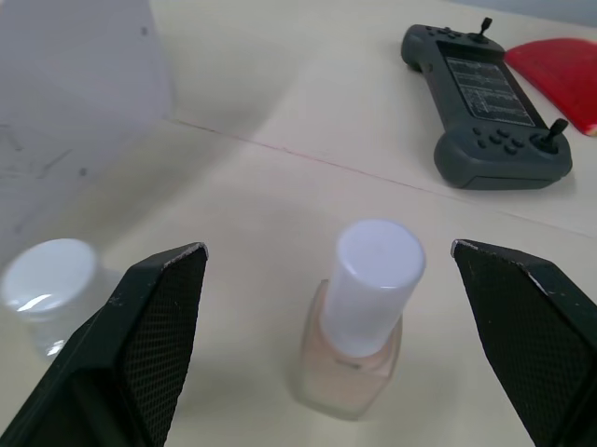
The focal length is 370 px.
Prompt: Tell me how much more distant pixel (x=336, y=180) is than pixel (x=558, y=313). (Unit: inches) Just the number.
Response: 8.0

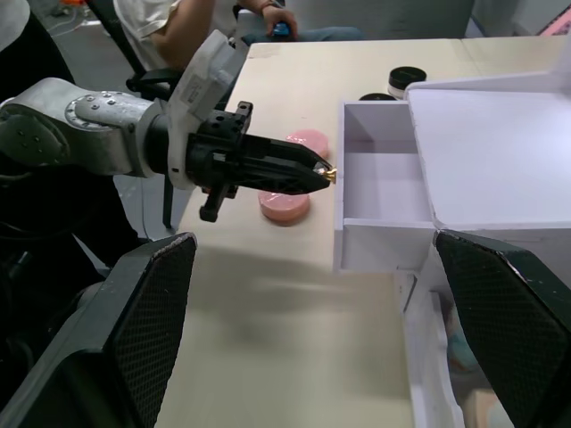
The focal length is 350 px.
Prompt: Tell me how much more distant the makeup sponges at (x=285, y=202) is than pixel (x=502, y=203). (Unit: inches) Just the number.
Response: 6.4

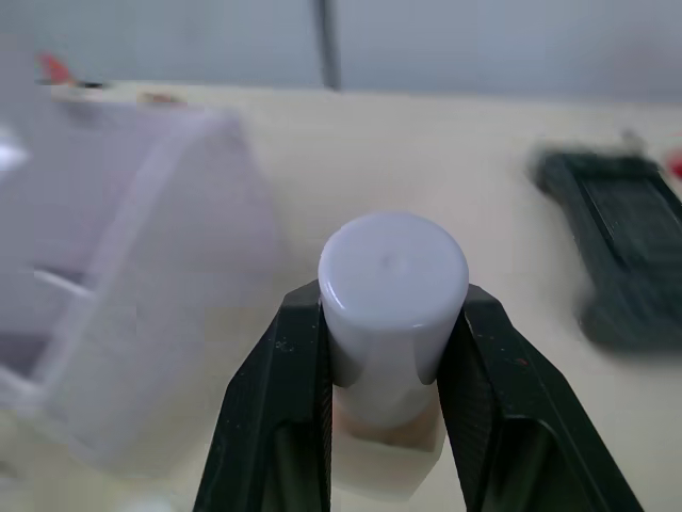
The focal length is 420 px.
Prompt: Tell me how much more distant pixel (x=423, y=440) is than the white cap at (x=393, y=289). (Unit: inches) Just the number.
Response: 0.9

